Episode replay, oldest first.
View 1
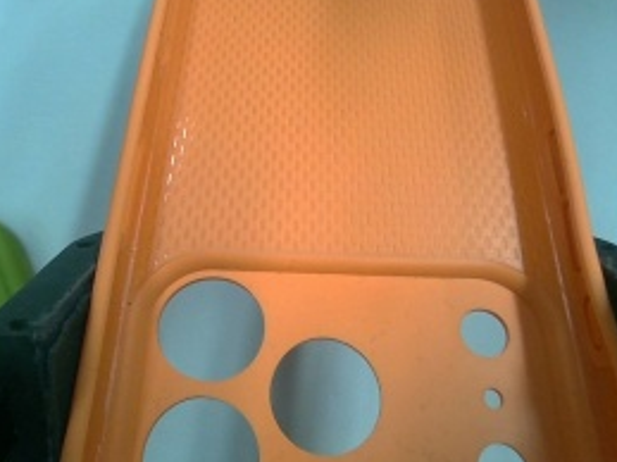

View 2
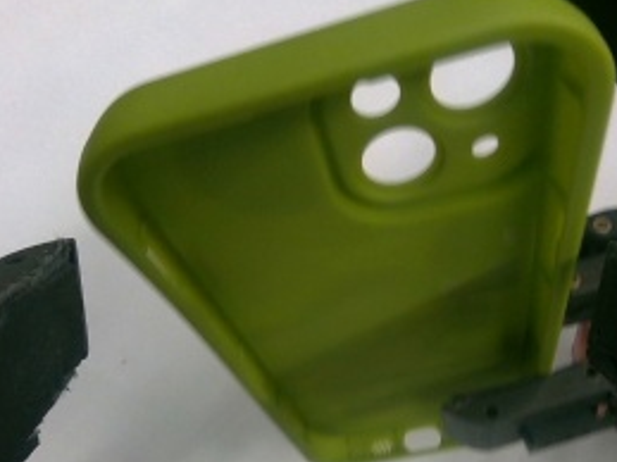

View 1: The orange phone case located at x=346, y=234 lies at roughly 81 mm from the camera.
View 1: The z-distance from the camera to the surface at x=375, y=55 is 100 mm.
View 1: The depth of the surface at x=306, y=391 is 155 mm.
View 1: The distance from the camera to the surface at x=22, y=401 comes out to 59 mm.
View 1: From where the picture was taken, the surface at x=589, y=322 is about 76 mm away.
